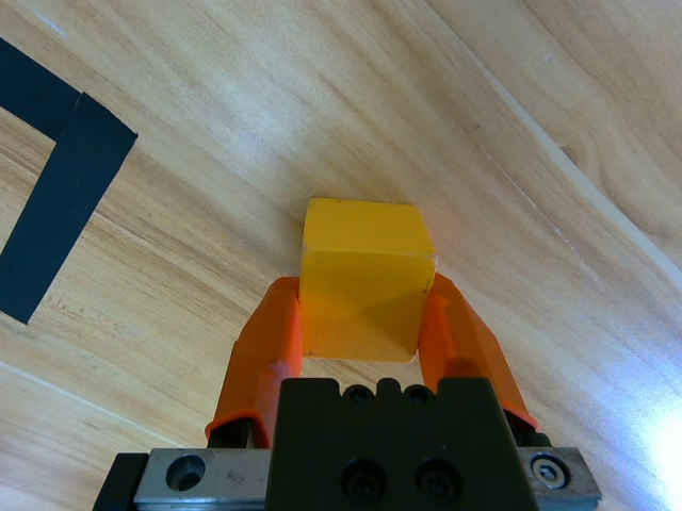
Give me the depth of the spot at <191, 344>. Around 18.1 centimetres.
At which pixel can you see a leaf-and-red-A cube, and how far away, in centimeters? I can't tell, because I don't see any leaf-and-red-A cube.
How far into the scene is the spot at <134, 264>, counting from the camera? 16.1 centimetres.
